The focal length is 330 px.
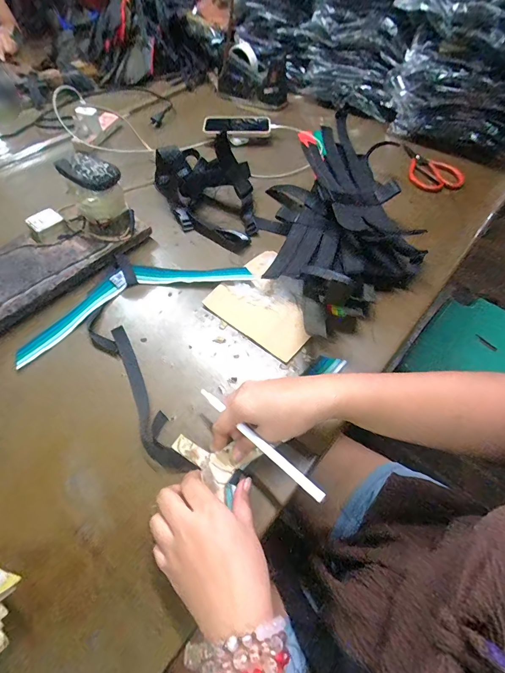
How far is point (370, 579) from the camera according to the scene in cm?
33.9

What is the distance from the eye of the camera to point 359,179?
0.58m

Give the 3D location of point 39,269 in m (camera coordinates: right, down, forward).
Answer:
(-0.317, -0.099, 0.498)

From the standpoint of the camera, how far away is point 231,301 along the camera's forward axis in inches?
19.17

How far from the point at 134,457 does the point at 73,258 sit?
0.32 metres

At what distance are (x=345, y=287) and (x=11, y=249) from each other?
1.701 feet

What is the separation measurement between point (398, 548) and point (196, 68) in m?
1.24

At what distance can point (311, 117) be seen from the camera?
0.91 m

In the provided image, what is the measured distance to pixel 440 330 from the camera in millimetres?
802

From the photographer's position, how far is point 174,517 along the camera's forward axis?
28.1 cm

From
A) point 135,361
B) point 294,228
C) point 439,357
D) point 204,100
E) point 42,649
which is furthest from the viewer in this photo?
point 204,100

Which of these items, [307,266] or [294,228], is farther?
[294,228]

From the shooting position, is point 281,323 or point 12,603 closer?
point 12,603

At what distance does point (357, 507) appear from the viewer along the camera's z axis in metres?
0.44

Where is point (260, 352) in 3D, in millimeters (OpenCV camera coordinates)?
(10, 21, 438)

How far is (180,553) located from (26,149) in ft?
3.08

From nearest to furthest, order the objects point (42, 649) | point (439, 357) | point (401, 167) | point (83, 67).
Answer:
1. point (42, 649)
2. point (401, 167)
3. point (439, 357)
4. point (83, 67)

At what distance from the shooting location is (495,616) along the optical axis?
0.595 feet

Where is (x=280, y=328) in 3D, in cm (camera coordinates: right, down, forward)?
(3.8, -1.1, 45.8)

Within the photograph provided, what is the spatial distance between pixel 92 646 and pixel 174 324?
33.6cm

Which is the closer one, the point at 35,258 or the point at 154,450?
the point at 154,450

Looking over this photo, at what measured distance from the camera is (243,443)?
348mm

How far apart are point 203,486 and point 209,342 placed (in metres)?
0.20
